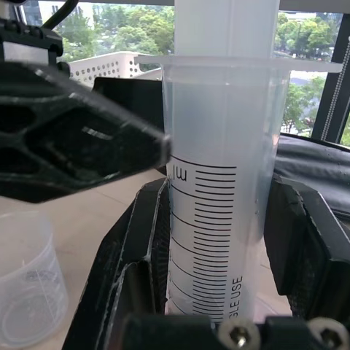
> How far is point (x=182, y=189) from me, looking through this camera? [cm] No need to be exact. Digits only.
9
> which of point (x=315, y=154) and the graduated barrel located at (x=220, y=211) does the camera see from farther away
point (x=315, y=154)
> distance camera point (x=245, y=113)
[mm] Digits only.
75
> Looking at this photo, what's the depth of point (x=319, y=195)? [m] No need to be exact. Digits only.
0.08
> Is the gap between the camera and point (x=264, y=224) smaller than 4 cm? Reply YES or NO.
NO
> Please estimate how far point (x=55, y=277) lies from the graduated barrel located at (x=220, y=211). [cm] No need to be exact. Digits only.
20
